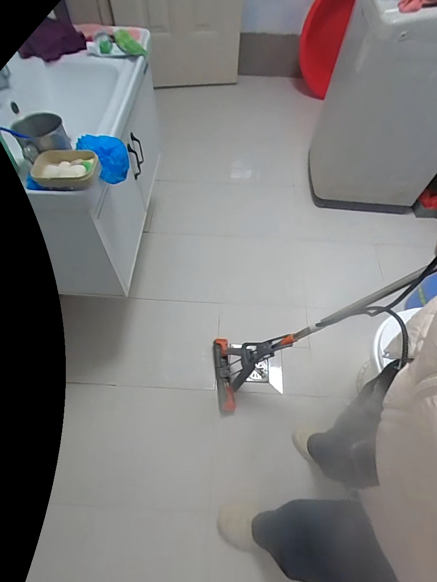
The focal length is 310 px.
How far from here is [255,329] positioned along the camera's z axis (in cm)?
134.1

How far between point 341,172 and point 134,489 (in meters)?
1.590

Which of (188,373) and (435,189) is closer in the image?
(188,373)

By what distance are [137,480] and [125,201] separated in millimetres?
968

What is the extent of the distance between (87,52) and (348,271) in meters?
1.469

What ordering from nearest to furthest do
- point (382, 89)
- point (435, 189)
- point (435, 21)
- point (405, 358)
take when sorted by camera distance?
1. point (405, 358)
2. point (435, 21)
3. point (382, 89)
4. point (435, 189)

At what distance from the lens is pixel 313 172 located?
4.952ft

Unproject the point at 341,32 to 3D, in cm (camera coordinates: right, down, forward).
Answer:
(75.1, -157.8, 189.8)

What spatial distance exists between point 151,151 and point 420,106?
1204 mm

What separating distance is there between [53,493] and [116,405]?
12.54 inches

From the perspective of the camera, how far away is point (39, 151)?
667mm

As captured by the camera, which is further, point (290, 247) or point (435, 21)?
point (290, 247)

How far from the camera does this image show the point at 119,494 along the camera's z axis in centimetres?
104.6

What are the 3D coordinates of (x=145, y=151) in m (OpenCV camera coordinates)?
(-0.379, -0.721, 1.602)

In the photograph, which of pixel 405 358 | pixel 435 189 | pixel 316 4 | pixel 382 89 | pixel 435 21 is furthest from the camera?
pixel 316 4

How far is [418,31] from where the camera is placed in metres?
1.002

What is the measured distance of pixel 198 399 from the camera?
47.24 inches

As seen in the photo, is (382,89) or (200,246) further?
(200,246)

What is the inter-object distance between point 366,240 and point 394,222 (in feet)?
0.574

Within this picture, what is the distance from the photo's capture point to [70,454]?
1.099m

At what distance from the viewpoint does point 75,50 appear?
1006 mm

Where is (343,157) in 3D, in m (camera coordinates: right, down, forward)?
(0.578, -0.619, 1.434)

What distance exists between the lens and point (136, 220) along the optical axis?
1181mm
